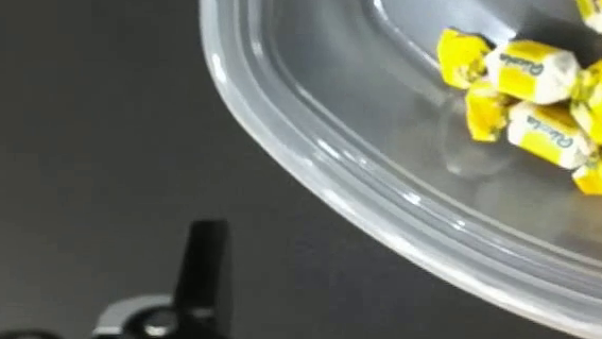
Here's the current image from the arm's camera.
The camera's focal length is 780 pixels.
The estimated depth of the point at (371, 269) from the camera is 29.2 cm.
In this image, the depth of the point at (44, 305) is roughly 40.4 cm.
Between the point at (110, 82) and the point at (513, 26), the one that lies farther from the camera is the point at (110, 82).
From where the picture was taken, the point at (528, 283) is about 22.7 cm away.
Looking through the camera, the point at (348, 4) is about 24.9 cm away.
